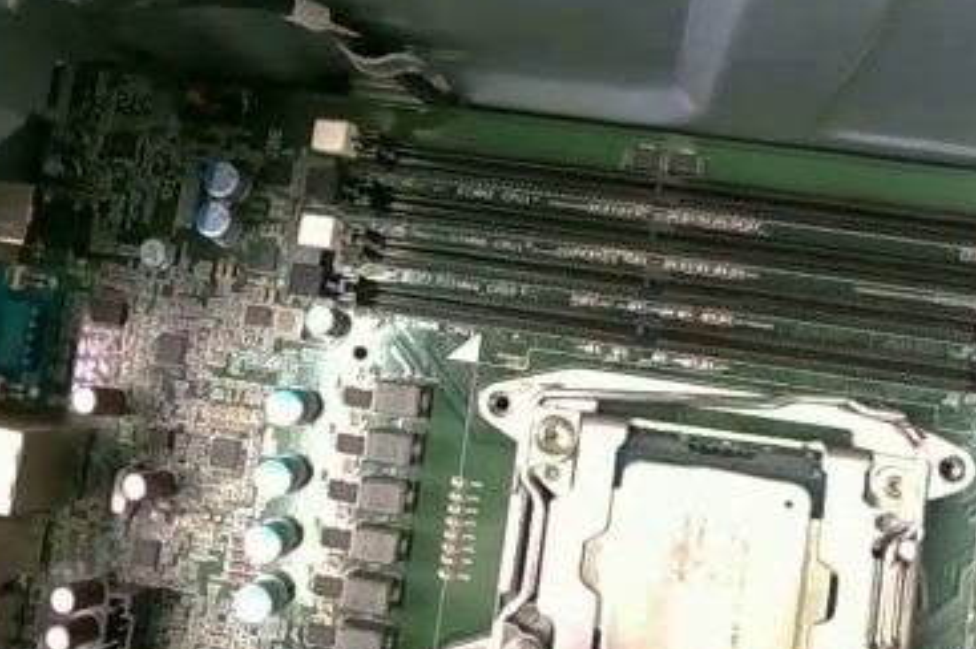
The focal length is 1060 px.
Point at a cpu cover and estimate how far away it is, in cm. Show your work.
Location: (578, 506)
Endpoints: (505, 547), (915, 594)
Span in the image = sqrt((915 - 505)^2 + (594 - 547)^2) = 413 px
Physical span ≈ 8.2 cm
Distance from the camera = focal length * physical span / span in the image = 1060 * 8.2 / 413 = 21.0 cm
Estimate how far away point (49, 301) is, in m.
0.24
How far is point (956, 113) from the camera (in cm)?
19.2
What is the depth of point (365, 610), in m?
0.22
